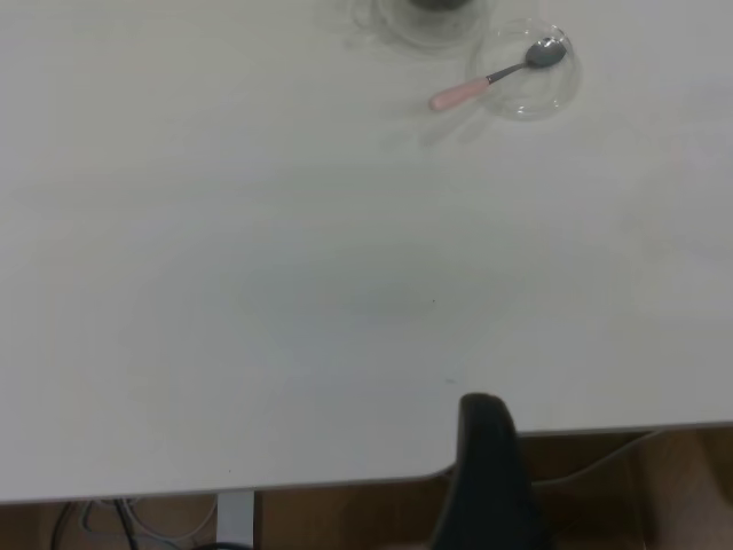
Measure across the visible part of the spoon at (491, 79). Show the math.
Real size ≈ 12.0 cm
Edge pixels: (432, 109), (563, 44)
Size in pixels = √((563 − 432)² + (109 − 44)²) = 146 px
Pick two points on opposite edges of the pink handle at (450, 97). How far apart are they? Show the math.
Real size ≈ 5.2 cm
Edge pixels: (430, 106), (488, 82)
Size in pixels = √((488 − 430)² + (106 − 82)²) = 63 px
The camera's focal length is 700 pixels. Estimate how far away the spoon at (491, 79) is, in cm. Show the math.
Depth = focal length × real size / size in pixels = 700 × 12.0 / 146 = 57.5 cm
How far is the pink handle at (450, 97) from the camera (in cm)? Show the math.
Depth = focal length × real size / size in pixels = 700 × 5.2 / 63 = 57.8 cm
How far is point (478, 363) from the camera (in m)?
0.484
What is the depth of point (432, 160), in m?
0.543
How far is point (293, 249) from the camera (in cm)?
51.7
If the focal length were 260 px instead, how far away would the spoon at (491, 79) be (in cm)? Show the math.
Depth = focal length × real size / size in pixels = 260 × 12.0 / 146 = 21.4 cm
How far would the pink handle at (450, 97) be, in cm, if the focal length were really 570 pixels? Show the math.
Depth = focal length × real size / size in pixels = 570 × 5.2 / 63 = 47.0 cm
